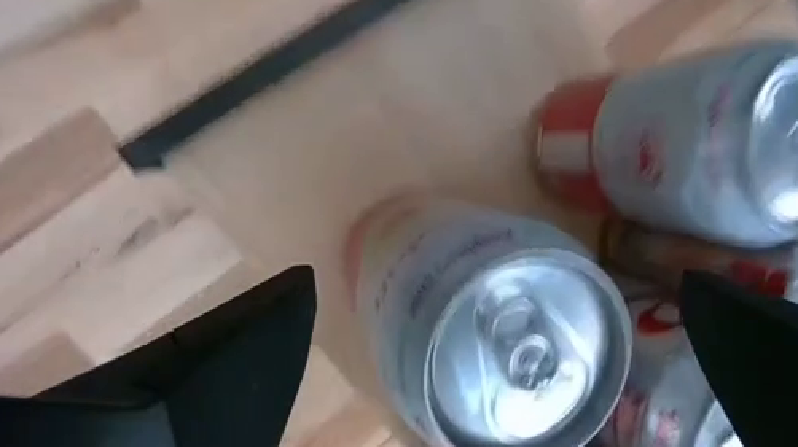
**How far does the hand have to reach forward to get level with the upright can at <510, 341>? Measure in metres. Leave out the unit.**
0.006

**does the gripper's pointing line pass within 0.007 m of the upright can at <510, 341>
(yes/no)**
no

